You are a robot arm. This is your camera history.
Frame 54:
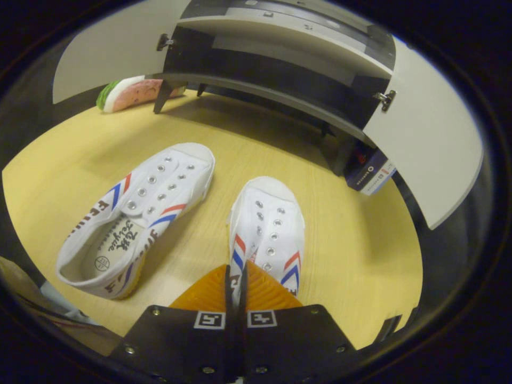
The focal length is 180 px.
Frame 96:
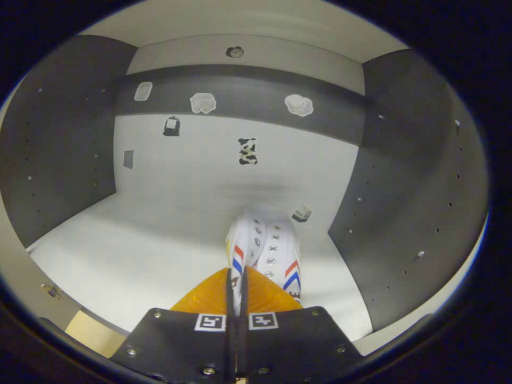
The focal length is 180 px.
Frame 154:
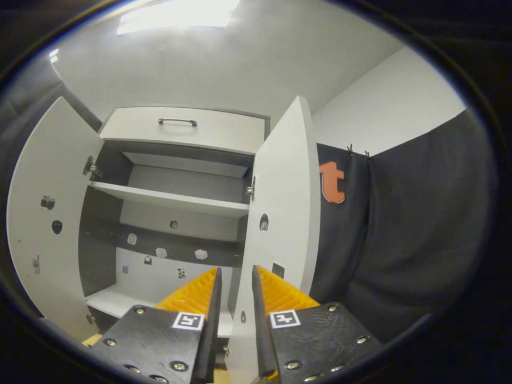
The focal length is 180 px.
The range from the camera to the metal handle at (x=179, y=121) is 0.41m.
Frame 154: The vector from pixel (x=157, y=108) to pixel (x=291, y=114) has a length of 0.44m.
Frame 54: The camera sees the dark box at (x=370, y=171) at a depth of 0.29m.
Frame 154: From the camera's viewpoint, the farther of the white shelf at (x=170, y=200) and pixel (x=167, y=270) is pixel (x=167, y=270).
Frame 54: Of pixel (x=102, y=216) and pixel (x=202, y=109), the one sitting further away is pixel (x=202, y=109).
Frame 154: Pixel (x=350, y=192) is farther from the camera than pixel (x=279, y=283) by 0.65m.
